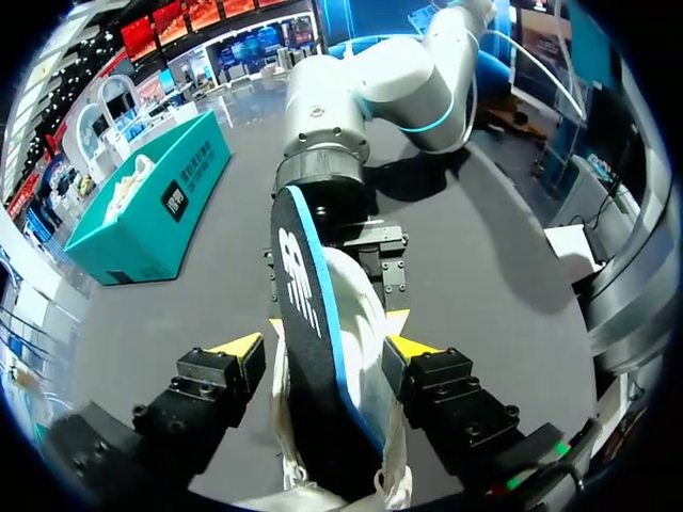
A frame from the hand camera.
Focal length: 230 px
Question: Check the photo: how much farther is point x=270, y=96 than point x=487, y=158? Roughly is fine.
Answer: 3.27 m

Question: Check the photo: how much farther is point x=222, y=91 than point x=443, y=297? Roughly is fine.
Answer: 4.39 m

Question: Check the photo: how much farther is point x=175, y=131 than point x=473, y=306? Roughly is fine.
Answer: 0.19 m

Question: Quick one: depth of point x=181, y=118? Roughly is fine.
Answer: 3.35 m

